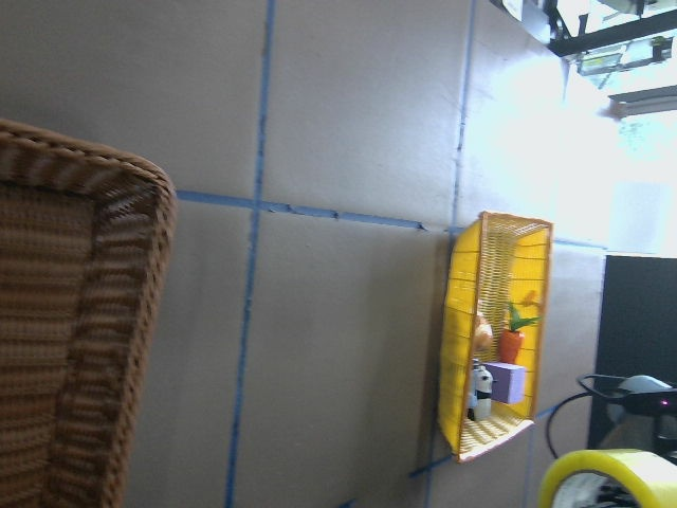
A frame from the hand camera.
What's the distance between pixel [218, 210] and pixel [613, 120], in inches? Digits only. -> 50.1
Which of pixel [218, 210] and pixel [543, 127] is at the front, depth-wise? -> pixel [218, 210]
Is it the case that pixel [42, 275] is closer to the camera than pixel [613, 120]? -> Yes
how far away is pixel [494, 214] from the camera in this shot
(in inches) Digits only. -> 30.5
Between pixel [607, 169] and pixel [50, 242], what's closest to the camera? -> pixel [50, 242]
